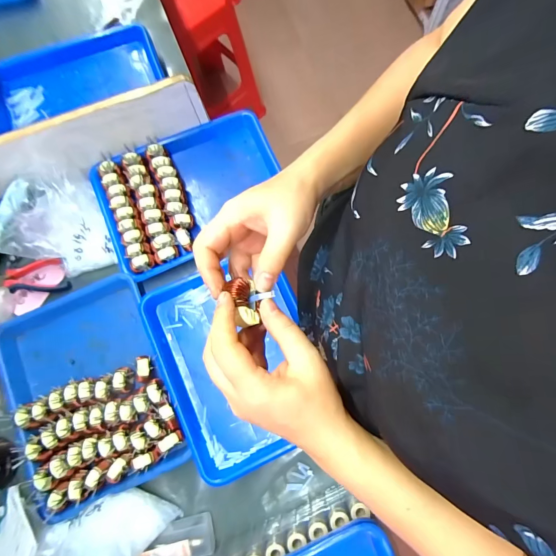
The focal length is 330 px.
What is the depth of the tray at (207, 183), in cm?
61.7
